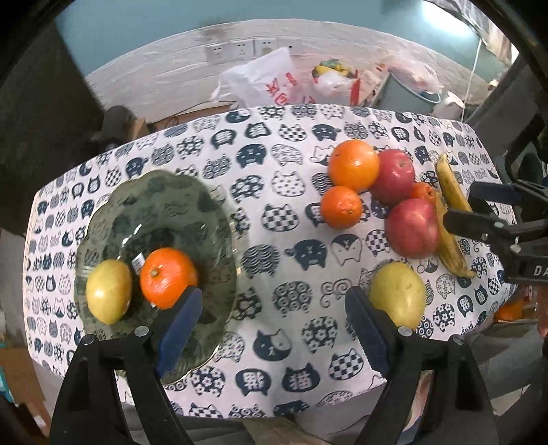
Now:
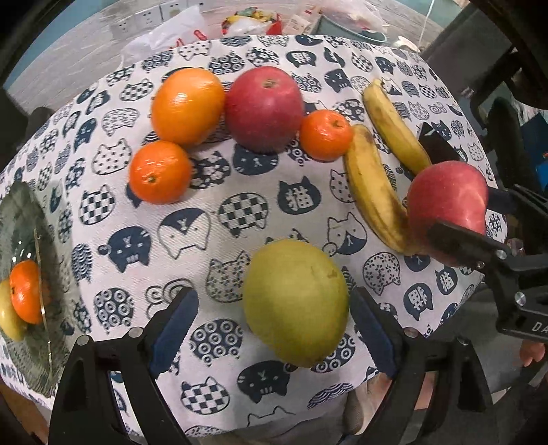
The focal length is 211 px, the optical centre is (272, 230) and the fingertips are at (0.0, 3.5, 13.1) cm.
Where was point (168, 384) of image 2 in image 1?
[324, 356]
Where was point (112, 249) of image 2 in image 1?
[297, 252]
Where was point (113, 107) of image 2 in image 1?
[278, 142]
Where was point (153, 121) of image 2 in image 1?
[333, 170]
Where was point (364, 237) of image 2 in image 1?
[436, 264]
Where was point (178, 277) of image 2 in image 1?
[343, 277]
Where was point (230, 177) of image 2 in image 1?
[370, 217]
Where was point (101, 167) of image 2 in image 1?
[280, 189]
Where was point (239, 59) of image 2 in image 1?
[364, 129]
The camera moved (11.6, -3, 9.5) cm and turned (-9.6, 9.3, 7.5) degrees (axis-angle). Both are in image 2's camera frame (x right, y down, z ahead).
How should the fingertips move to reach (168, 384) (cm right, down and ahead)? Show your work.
Same point in image 1: (324, 356)
Lens distortion: too large to triangulate
Depth by eye ≈ 11.7 cm
Right of the camera ≈ -8.2 cm
Down from the camera ≈ 12.0 cm
Offset = (right, down, depth) − fingertips = (-8.2, 12.0, 11.7) − (0.0, 3.5, 13.1) = (-8.2, 8.5, -1.4) cm
Between the fingers? no
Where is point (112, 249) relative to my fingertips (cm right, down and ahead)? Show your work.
Same point in image 1: (297, 252)
Lens distortion: too large to triangulate
Depth by eye ≈ 13.0 cm
Right of the camera ≈ -12.6 cm
Down from the camera ≈ 1.4 cm
Offset = (right, down, depth) − fingertips = (-12.6, 1.4, 13.0) − (0.0, 3.5, 13.1) = (-12.6, -2.1, -0.1) cm
Between the fingers? no
